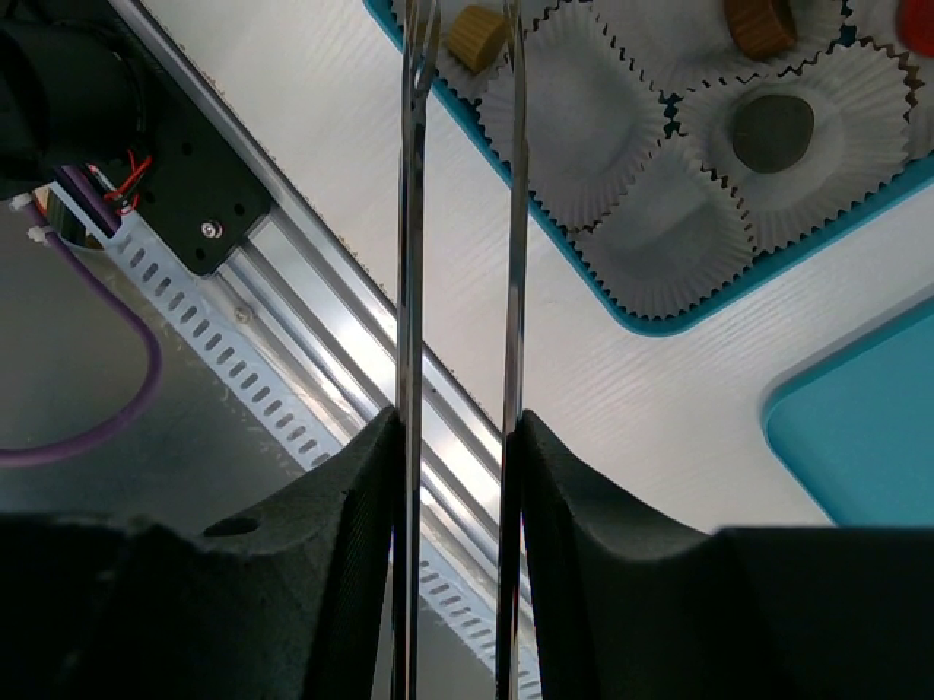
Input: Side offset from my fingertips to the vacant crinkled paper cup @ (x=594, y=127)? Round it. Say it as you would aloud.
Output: Six centimetres to the right
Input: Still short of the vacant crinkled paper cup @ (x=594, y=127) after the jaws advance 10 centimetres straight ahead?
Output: Yes
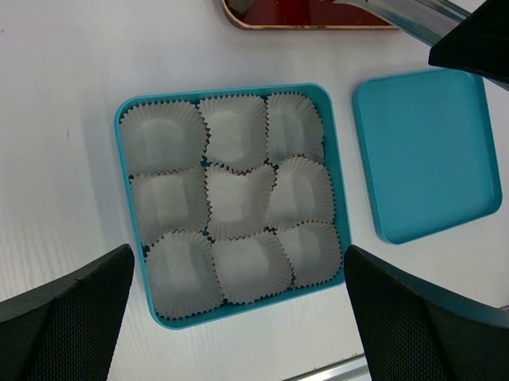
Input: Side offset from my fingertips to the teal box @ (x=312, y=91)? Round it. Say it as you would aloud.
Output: Six centimetres to the right
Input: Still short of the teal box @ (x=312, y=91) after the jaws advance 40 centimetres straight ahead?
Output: No
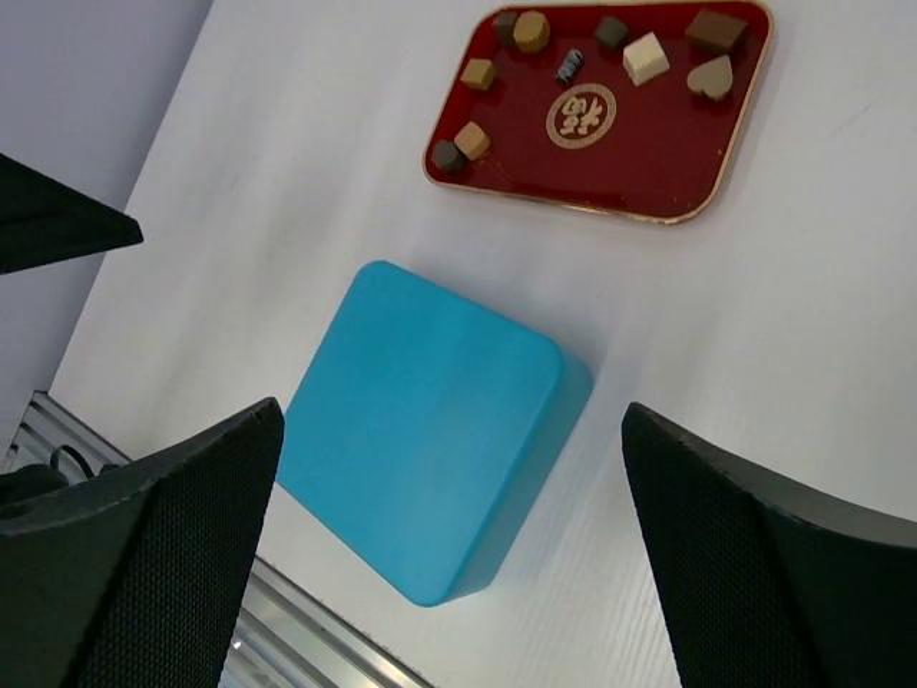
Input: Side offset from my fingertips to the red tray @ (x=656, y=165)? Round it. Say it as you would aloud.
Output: Fourteen centimetres to the right
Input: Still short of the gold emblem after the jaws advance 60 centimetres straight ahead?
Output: No
